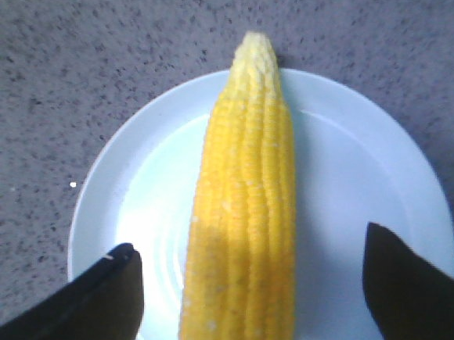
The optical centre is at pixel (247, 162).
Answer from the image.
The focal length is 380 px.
(1) Using camera axes x right, y down, z forward, what displacement in centimeters would take the gripper's fingertips to the corn?
Solution: (-0.7, 2.8, 3.9)
